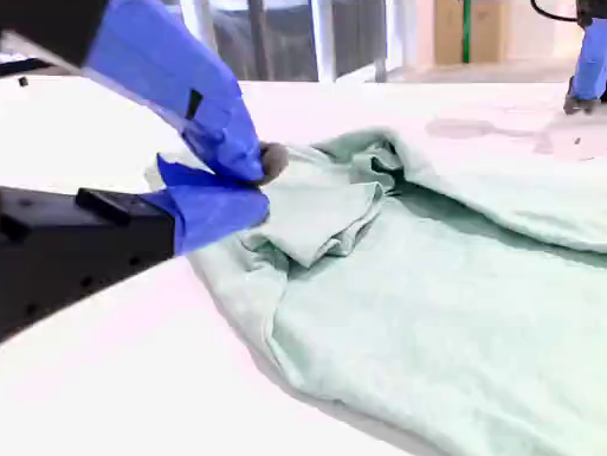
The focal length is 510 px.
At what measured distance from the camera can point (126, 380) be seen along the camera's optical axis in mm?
180

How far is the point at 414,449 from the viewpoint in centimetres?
14.4

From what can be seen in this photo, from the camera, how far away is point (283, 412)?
0.160m

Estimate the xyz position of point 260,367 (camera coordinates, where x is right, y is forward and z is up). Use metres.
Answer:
(-0.014, 0.179, -0.053)

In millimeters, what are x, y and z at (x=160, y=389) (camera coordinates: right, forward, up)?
(-47, 174, -58)

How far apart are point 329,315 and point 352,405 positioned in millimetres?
48

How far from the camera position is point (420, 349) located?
178mm

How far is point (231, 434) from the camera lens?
0.506 feet

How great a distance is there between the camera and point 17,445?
0.159 metres

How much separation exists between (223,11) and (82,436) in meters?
1.939

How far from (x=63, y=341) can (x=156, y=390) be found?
0.057 metres

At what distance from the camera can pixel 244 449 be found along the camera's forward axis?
149mm

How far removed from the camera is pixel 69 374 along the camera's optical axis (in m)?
0.187

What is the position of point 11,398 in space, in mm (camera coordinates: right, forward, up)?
(-96, 179, -62)

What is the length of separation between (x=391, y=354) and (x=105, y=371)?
100 mm

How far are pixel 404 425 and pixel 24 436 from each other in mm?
113

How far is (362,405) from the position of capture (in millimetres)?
158

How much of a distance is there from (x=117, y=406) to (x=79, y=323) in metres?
0.062
